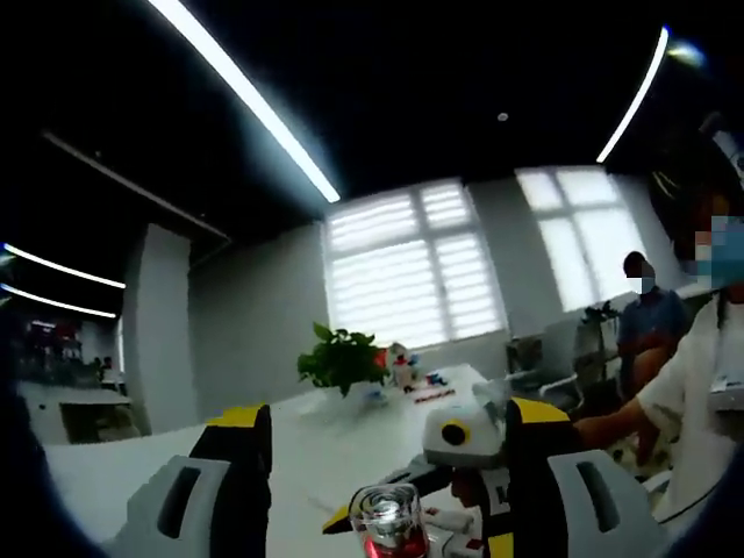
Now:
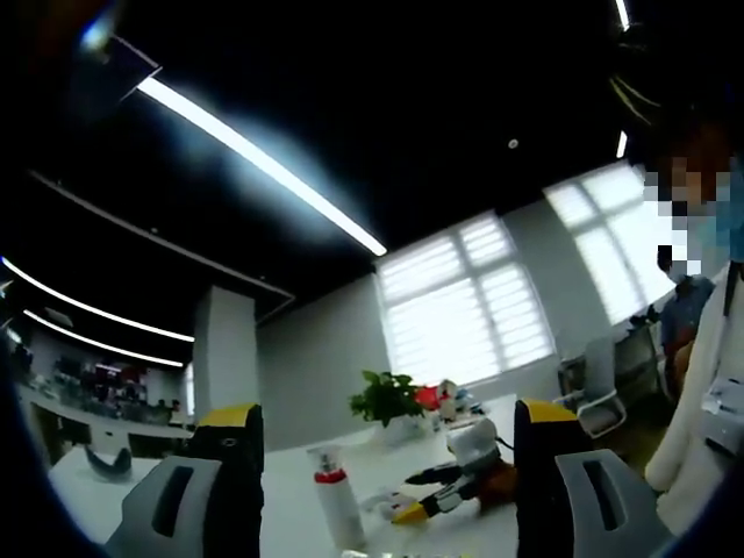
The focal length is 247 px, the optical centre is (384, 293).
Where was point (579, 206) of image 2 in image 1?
[548, 193]
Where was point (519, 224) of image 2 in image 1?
[484, 197]
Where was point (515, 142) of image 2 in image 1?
[505, 115]
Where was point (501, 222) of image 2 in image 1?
[466, 190]
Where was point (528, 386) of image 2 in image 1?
[476, 358]
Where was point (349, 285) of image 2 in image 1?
[293, 231]
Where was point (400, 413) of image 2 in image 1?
[360, 378]
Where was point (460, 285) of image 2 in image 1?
[413, 245]
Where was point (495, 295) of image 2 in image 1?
[449, 262]
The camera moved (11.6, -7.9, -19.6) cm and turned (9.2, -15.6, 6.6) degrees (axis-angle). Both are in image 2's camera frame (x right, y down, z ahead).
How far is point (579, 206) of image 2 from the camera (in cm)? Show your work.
Same point in image 1: (548, 193)
Lens distortion: too large to triangulate
Estimated depth ≈ 201.2 cm
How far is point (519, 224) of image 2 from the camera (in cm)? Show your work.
Same point in image 1: (484, 197)
Lens distortion: too large to triangulate
Estimated depth ≈ 237.4 cm
